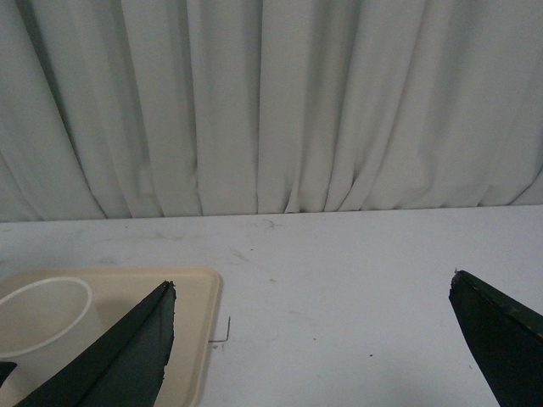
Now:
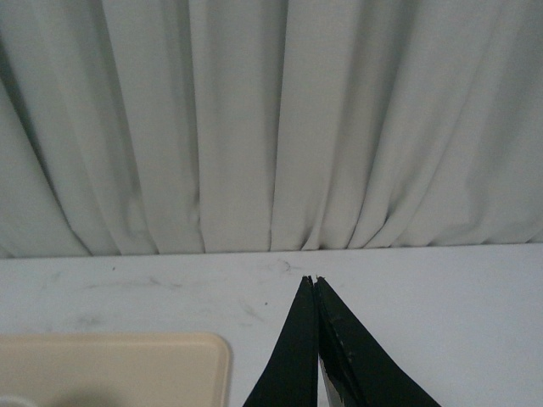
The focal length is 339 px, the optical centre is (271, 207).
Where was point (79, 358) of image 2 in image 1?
[102, 285]
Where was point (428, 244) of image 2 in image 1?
[393, 207]
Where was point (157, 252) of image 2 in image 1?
[162, 214]
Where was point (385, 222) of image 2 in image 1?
[352, 185]
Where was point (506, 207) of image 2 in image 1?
[453, 172]
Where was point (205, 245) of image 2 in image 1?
[202, 207]
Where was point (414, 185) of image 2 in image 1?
[372, 151]
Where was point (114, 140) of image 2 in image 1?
[128, 115]
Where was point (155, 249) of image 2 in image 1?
[161, 212]
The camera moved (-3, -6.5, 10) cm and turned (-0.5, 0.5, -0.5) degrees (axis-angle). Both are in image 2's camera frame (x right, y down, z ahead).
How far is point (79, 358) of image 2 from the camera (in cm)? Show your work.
Match in image 1: (102, 285)
Lens distortion: small
With the camera's turn undone = (102, 285) rotated by (0.5, -0.5, 0.5) degrees = (98, 281)
Parallax in y = 281 − 358 = -77 px
Pixels from centre = 281 − 207 = 74 px
Depth = (focal length × move down − pixels from centre × move ahead) ÷ parallax = (339 × (-6.5) − 74 × 10) ÷ (-77) = (-2203.5 − 740) ÷ (-77) = -2943.5 ÷ (-77) = 38.2 cm
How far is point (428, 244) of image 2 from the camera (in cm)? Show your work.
Match in image 1: (393, 207)
Lens distortion: small
With the camera's turn undone = (393, 207) rotated by (0.5, -0.5, 0.5) degrees = (390, 205)
Parallax in y = 205 − 244 = -39 px
Pixels from centre = 205 − 207 = -2 px
Depth = (focal length × move down − pixels from centre × move ahead) ÷ parallax = (339 × (-6.5) − (-2) × 10) ÷ (-39) = (-2203.5 − (-20)) ÷ (-39) = -2183.5 ÷ (-39) = 56.0 cm
